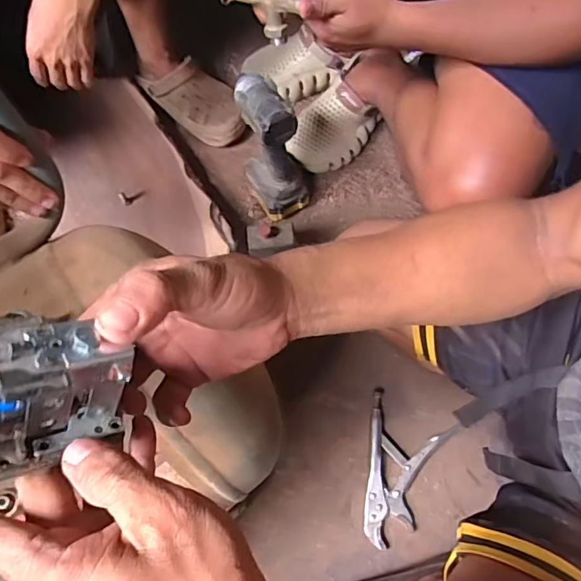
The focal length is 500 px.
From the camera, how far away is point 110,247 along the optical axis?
44.7cm

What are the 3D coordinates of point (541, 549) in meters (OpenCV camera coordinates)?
(0.207, 0.214, 0.384)

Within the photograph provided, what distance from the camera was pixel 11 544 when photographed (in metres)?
0.207

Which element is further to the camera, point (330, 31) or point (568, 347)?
point (330, 31)

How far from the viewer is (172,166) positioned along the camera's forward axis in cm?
93.9

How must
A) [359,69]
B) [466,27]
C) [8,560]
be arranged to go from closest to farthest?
[8,560] < [466,27] < [359,69]

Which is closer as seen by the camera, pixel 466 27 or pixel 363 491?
pixel 466 27

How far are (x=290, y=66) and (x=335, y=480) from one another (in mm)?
756

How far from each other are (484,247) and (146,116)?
2.666 ft

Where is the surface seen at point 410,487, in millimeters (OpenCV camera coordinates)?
(181, 296, 722)

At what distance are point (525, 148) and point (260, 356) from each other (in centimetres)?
44.0

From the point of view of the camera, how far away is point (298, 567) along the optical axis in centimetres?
68.9

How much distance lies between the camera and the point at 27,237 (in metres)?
0.466

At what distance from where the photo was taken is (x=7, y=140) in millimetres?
395

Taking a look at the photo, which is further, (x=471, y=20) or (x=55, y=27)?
(x=55, y=27)

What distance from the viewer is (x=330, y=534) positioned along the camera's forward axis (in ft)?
2.332

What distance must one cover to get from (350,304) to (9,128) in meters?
0.285

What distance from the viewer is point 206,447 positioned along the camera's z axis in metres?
0.406

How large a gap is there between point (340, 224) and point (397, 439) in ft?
1.304

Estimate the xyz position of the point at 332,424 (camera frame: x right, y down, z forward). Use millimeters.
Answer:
(68, 215, 786)

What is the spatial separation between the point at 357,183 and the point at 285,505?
0.580m

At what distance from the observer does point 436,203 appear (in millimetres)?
633

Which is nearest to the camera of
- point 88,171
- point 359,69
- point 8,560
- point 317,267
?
point 8,560
